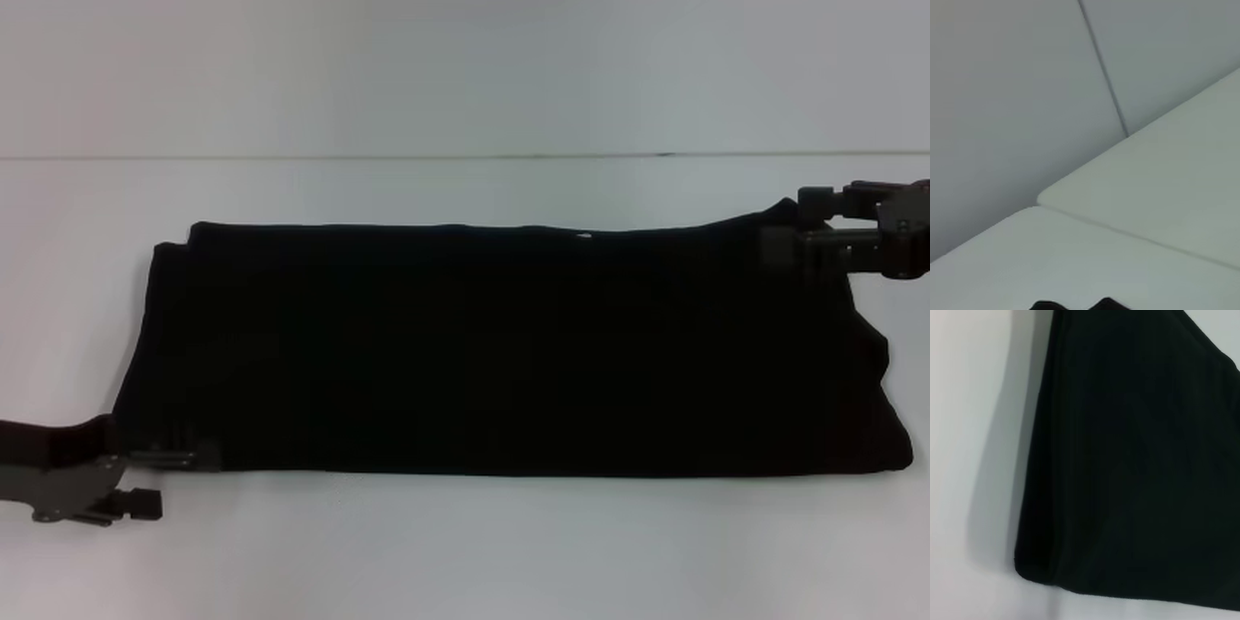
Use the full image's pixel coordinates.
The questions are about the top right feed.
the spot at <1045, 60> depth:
93.1 cm
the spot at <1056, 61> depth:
93.9 cm
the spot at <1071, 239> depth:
77.0 cm
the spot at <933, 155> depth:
88.8 cm
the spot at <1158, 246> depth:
68.9 cm
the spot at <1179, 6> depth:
101.1 cm
